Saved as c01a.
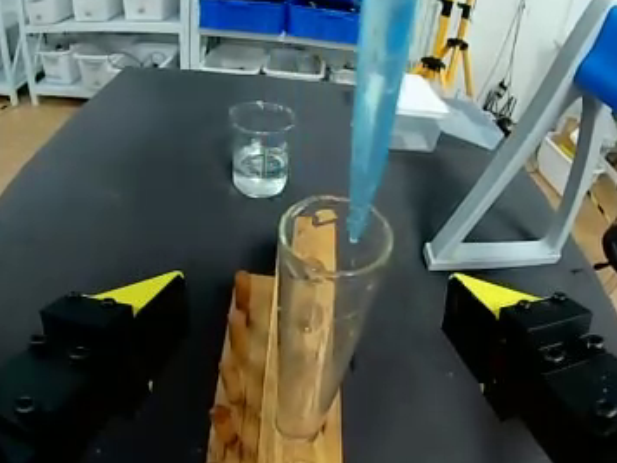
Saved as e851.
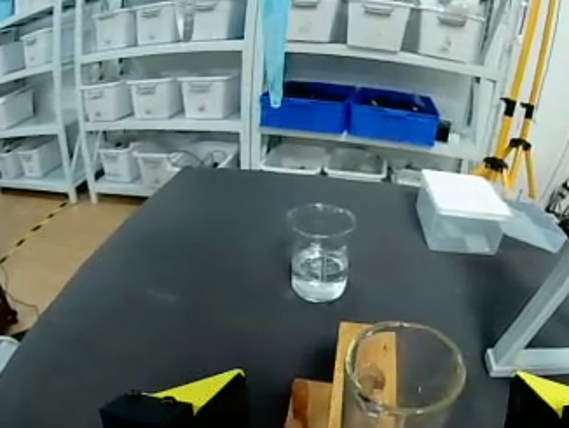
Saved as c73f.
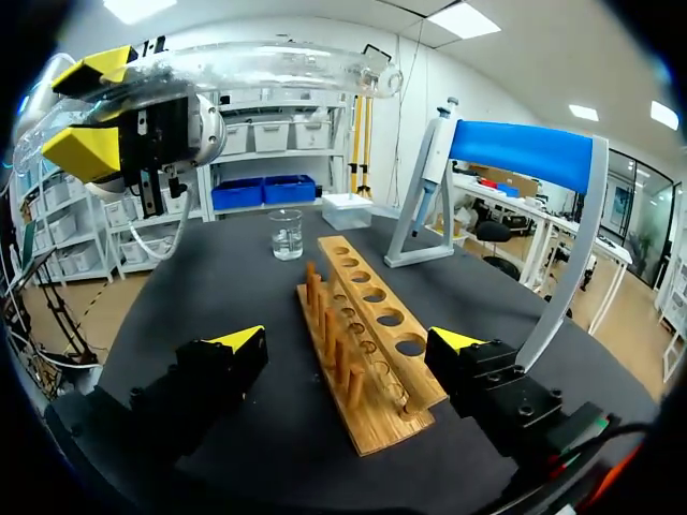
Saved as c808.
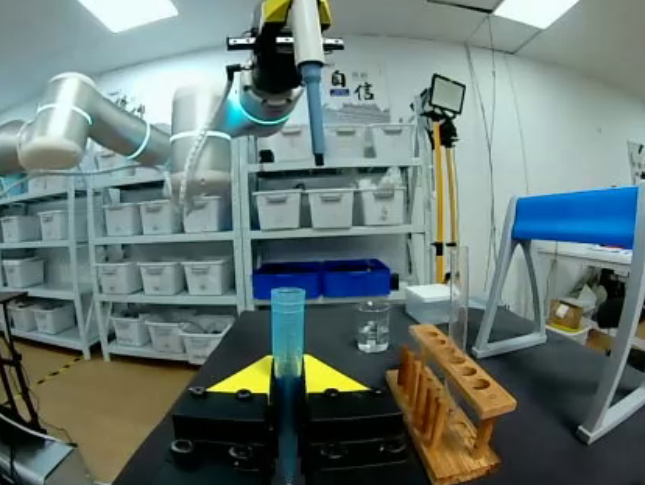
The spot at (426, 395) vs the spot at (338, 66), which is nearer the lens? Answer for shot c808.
The spot at (426, 395)
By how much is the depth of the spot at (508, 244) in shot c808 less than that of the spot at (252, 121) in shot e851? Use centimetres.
133.8 centimetres
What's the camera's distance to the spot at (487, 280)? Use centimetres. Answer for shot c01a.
Around 32.9 centimetres
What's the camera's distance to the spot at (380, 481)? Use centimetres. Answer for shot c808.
Around 6.3 centimetres
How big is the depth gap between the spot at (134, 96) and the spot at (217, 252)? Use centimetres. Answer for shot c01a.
Around 18.3 centimetres
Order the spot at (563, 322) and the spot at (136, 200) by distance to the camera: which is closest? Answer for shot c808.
The spot at (563, 322)
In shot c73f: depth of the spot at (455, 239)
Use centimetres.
Around 200.5 centimetres
